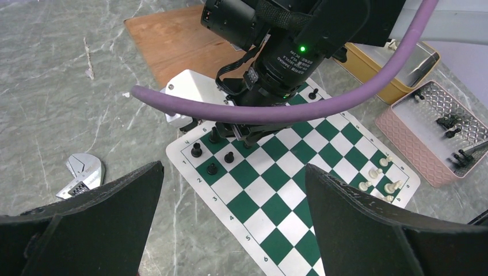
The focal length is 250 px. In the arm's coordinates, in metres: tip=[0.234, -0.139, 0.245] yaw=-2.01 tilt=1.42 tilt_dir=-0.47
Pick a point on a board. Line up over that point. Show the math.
Board: at (253, 192)
Spot straight below the gripper: (204, 234)
Error right in the picture: about 0.070 m
Error up in the picture: about 0.065 m
Picture right, in the arm's axes = (cos(yaw), sin(yaw)) = (cos(-2.01), sin(-2.01)) = (-0.425, -0.905)
Picture up, in the arm's axes = (-sin(yaw), cos(yaw)) = (0.905, -0.425)
Move = error right * picture right + error up * picture up = 0.070 * (-0.425, -0.905) + 0.065 * (0.905, -0.425) = (0.029, -0.091) m
Target = tip + move = (0.234, -0.139) + (0.029, -0.091) = (0.263, -0.230) m
Distance to move = sqrt(0.029^2 + (-0.091)^2) = 0.096 m
Already lined up (within 0.02 m)? 0.096 >= 0.02, so no
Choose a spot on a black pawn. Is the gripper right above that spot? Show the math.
Black pawn: at (195, 150)
Spot straight below the gripper: (204, 234)
Error right in the picture: about -0.026 m
Error up in the picture: about 0.117 m
Picture right, in the arm's axes = (cos(yaw), sin(yaw)) = (cos(-2.01), sin(-2.01)) = (-0.425, -0.905)
Picture up, in the arm's axes = (-sin(yaw), cos(yaw)) = (0.905, -0.425)
Move = error right * picture right + error up * picture up = -0.026 * (-0.425, -0.905) + 0.117 * (0.905, -0.425) = (0.117, -0.026) m
Target = tip + move = (0.234, -0.139) + (0.117, -0.026) = (0.351, -0.165) m
Distance to move = sqrt(0.117^2 + (-0.026)^2) = 0.120 m
Lined up (within 0.02 m)? 0.120 >= 0.02, so no
